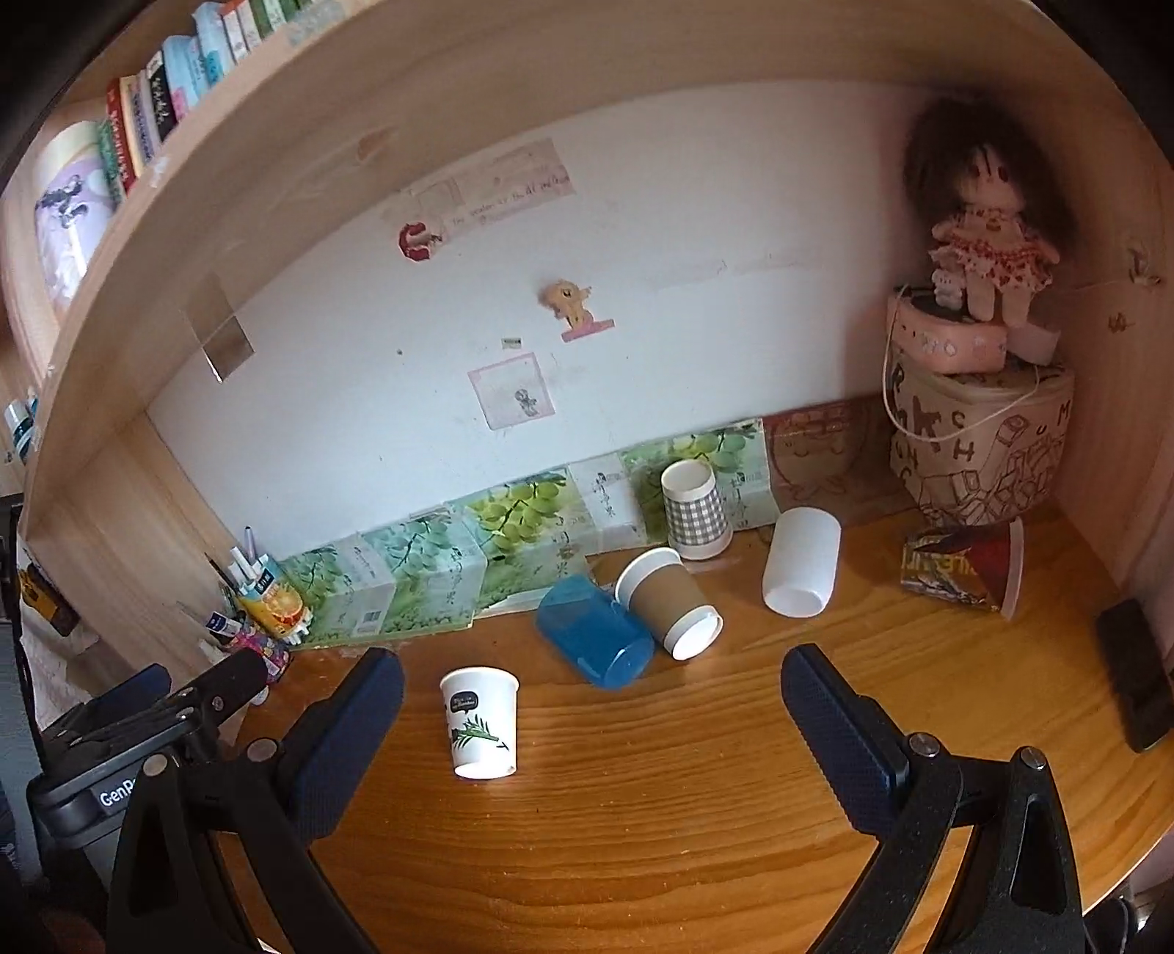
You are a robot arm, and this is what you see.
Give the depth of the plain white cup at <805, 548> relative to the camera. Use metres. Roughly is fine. About 0.36 metres.
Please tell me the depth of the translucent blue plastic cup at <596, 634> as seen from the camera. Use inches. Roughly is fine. About 15 inches.
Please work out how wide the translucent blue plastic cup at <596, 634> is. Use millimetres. About 65 millimetres.
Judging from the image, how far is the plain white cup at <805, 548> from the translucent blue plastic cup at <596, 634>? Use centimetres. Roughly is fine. About 19 centimetres.
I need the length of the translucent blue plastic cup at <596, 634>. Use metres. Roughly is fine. About 0.11 metres.
